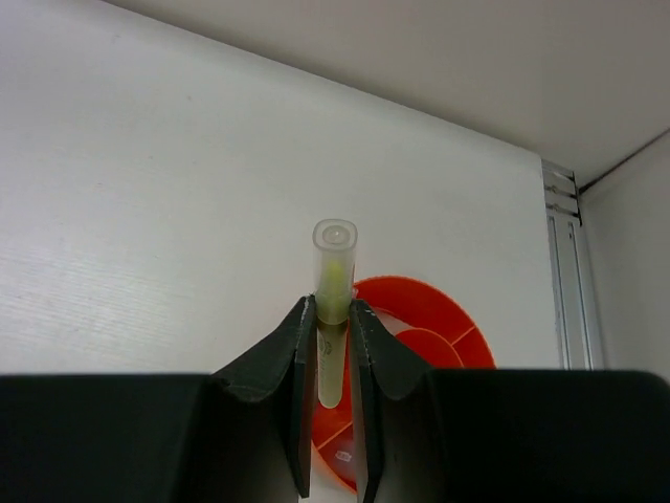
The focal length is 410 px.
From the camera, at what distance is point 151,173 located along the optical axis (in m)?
0.380

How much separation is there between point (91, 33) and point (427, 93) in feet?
1.242

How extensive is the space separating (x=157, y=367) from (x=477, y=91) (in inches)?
17.76

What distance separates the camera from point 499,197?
1.629 feet

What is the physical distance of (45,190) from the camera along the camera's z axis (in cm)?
34.6

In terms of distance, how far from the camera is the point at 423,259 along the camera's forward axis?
16.83 inches

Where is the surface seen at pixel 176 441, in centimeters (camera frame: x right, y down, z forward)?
(-1.2, 1.5, 3.2)

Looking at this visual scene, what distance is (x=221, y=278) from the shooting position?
35.9 cm

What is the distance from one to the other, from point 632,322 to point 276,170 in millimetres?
453

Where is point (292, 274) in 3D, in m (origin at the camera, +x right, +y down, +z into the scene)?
(-0.035, 0.022, 0.379)

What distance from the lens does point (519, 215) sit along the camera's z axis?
0.494 metres

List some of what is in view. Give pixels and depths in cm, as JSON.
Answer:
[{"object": "yellow marker", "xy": [334, 275], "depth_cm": 13.2}, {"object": "round orange cup", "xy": [431, 320], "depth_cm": 31.7}]

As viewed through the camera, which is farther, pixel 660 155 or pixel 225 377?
pixel 660 155

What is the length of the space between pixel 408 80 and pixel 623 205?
1.083 feet

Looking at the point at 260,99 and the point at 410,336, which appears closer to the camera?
the point at 410,336

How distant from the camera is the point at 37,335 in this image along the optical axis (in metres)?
0.301

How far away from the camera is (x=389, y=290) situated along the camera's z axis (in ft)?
1.019

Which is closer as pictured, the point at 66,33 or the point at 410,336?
the point at 410,336
